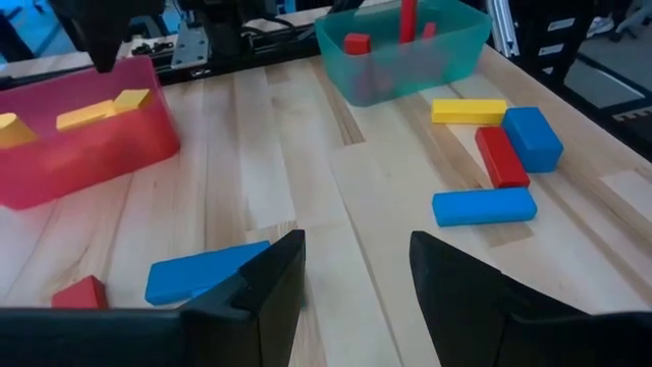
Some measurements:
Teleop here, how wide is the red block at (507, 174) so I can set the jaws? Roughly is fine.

3 cm

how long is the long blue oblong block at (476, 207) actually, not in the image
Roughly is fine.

8 cm

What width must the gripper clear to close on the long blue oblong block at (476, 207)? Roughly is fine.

3 cm

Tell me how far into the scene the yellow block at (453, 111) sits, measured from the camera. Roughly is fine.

34 cm

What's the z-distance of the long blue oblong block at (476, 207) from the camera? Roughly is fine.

26 cm

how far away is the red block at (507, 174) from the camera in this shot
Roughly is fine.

28 cm

